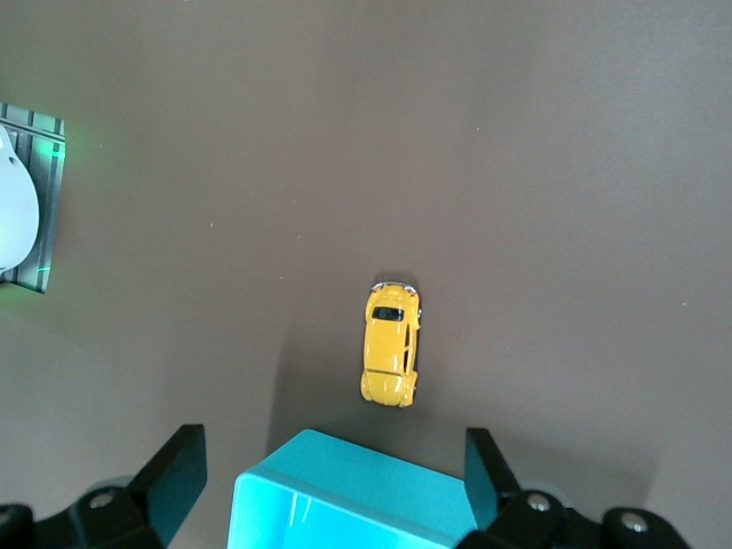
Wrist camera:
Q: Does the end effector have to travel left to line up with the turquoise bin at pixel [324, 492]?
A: yes
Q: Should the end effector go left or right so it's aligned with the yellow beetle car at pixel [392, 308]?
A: The yellow beetle car at pixel [392, 308]? right.
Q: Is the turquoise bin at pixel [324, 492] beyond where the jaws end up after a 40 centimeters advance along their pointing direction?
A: no
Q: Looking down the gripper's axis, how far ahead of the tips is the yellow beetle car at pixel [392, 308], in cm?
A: Roughly 20.3 centimeters ahead of the tips.
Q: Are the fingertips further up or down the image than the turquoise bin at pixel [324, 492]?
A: The fingertips are further up in the image.
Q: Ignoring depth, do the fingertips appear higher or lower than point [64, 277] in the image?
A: The fingertips are lower in the image.
